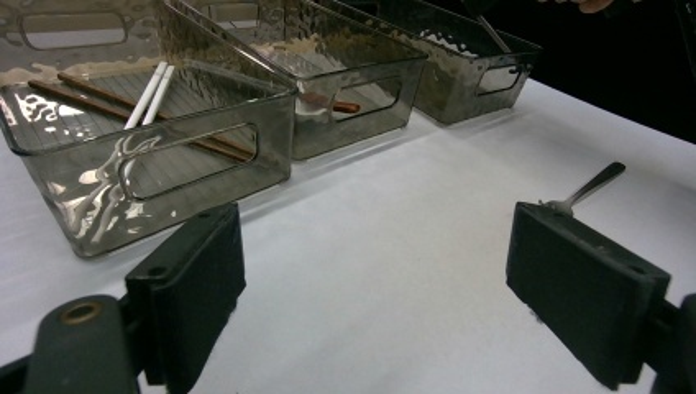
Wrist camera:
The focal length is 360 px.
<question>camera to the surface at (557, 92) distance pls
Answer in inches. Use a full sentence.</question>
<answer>The camera sees the surface at (557, 92) at a depth of 21.5 inches.</answer>
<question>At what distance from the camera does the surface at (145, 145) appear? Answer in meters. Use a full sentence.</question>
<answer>The camera sees the surface at (145, 145) at a depth of 0.187 meters.</answer>
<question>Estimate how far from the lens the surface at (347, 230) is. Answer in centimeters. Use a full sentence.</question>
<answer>Looking through the camera, the surface at (347, 230) is about 25.5 centimeters away.</answer>
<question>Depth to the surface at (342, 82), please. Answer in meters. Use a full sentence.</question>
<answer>The estimated depth of the surface at (342, 82) from the camera is 0.281 meters.</answer>
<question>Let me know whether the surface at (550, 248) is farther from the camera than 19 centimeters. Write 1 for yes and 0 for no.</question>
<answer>0</answer>
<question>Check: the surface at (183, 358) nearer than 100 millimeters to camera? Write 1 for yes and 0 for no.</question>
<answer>1</answer>
